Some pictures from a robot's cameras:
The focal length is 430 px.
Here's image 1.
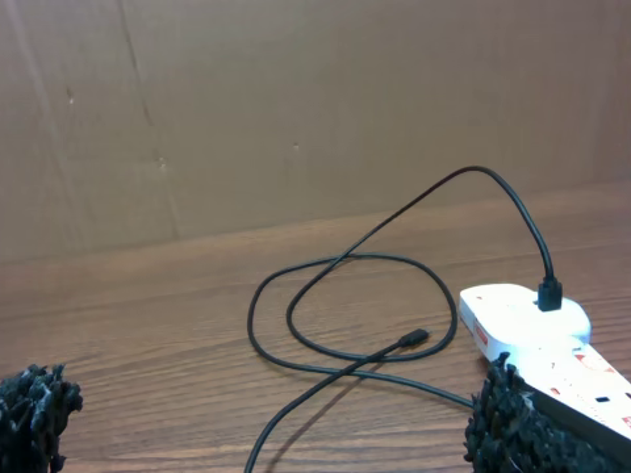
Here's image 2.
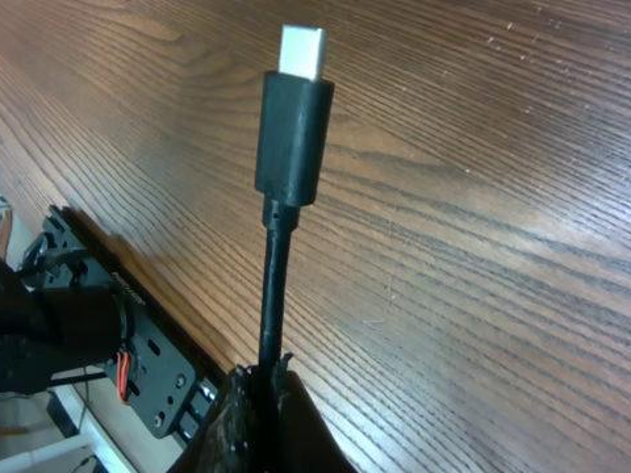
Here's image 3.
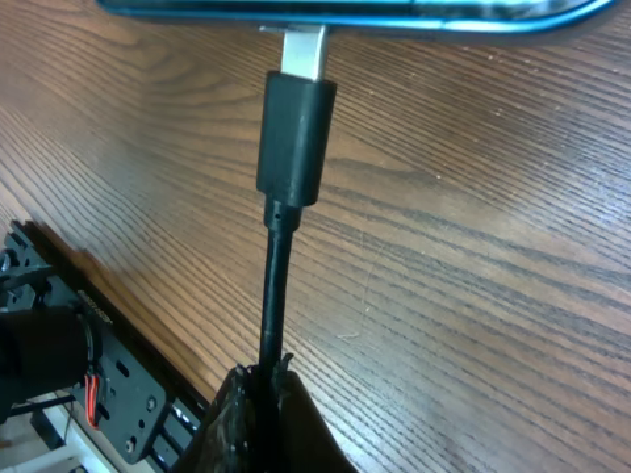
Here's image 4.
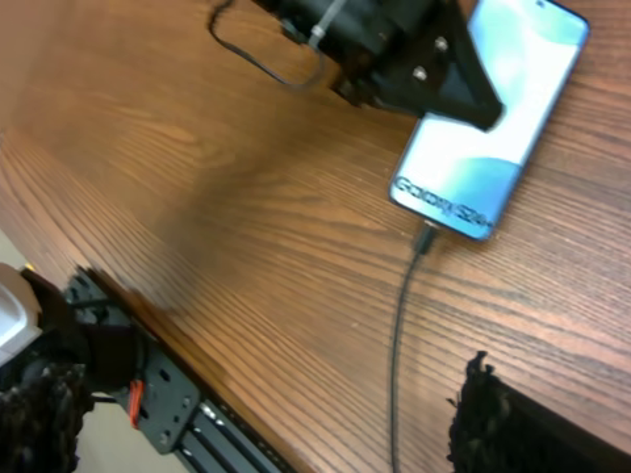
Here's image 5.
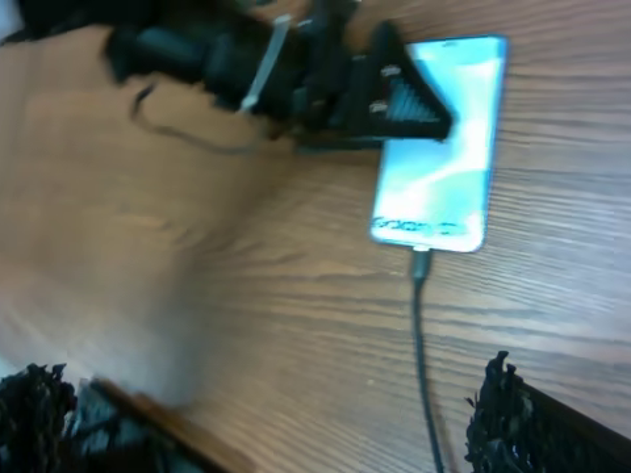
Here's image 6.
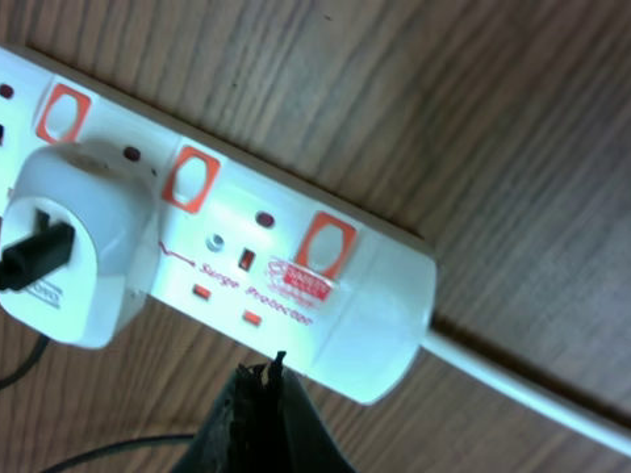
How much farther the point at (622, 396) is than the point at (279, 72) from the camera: 2.5 centimeters.
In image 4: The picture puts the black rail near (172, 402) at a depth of 37.7 centimeters.
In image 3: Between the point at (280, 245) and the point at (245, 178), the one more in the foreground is the point at (280, 245).
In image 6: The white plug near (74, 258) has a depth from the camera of 12.6 centimeters.
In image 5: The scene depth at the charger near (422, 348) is 31.1 centimeters.
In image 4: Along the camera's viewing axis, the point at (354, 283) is 36.1 centimeters out.
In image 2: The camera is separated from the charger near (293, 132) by 7.8 centimeters.
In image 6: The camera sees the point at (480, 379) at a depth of 17.2 centimeters.
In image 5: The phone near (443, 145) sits 32.1 centimeters from the camera.
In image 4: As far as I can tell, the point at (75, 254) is 53.1 centimeters from the camera.
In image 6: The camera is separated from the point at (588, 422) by 17.3 centimeters.
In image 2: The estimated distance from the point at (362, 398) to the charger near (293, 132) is 22.6 centimeters.
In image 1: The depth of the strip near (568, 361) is 30.2 centimeters.
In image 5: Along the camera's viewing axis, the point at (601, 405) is 25.9 centimeters out.
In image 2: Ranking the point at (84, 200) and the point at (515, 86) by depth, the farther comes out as the point at (84, 200).
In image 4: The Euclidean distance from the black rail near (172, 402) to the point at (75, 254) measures 27.3 centimeters.
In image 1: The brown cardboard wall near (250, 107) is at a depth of 56.2 centimeters.
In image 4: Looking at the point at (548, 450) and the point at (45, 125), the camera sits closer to the point at (548, 450).
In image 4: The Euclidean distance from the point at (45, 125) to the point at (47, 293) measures 46.0 centimeters.
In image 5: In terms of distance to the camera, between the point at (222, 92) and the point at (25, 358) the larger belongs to the point at (25, 358).
